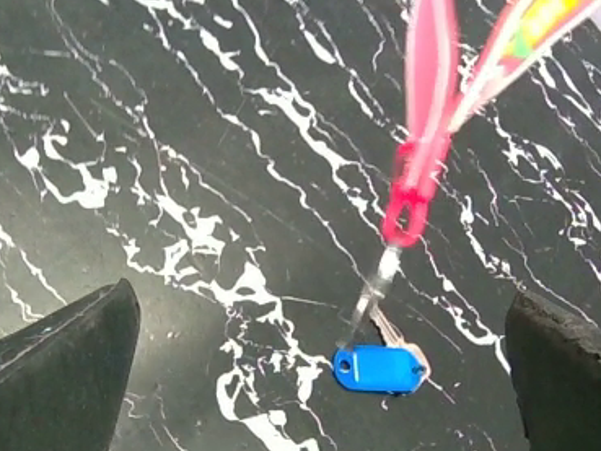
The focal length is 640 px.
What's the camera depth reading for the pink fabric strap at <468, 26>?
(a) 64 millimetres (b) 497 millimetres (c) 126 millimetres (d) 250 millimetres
b
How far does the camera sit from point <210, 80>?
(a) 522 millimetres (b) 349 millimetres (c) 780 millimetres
b
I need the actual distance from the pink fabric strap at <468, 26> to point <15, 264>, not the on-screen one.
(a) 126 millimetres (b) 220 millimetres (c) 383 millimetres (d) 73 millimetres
c
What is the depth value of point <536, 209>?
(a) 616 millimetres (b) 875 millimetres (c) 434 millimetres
c
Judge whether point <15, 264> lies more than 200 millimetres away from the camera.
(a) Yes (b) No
a
